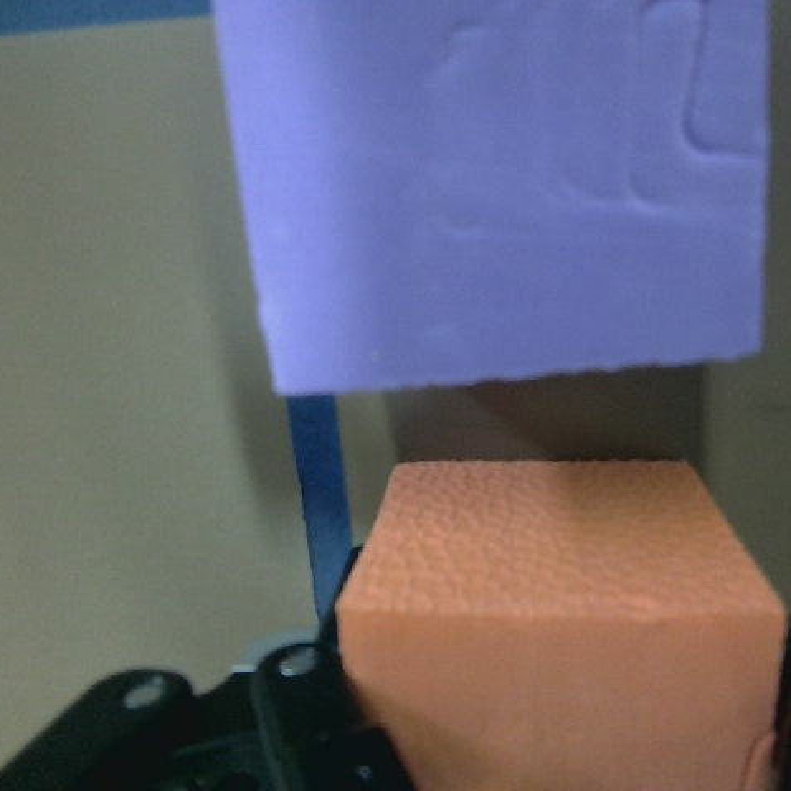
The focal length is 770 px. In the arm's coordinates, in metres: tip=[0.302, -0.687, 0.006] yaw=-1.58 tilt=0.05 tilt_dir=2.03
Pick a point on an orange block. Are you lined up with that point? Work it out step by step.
Orange block: at (563, 626)
Going straight down, the gripper lands at: (546, 579)
Error right in the picture ≈ 0.002 m
Error up in the picture ≈ 0.020 m (measured parallel to the ground, though from here the point appears below the landing spot)
Picture right, in the arm's axes = (cos(yaw), sin(yaw)) = (cos(-1.58), sin(-1.58)) = (-0.009, -1.000)
Picture up, in the arm's axes = (-sin(yaw), cos(yaw)) = (1.000, -0.009)
Move = error right · picture right + error up · picture up = 0.002 · (-0.009, -1.000) + 0.020 · (1.000, -0.009) = (0.020, -0.002) m
Goal = tip + move = (0.302, -0.687) + (0.020, -0.002) = (0.322, -0.689) m
Length of the move = √(0.020² + (-0.002)²) = 0.02010 m
Lined up (within 0.02 m)? 0.02010 ≥ 0.02, so no
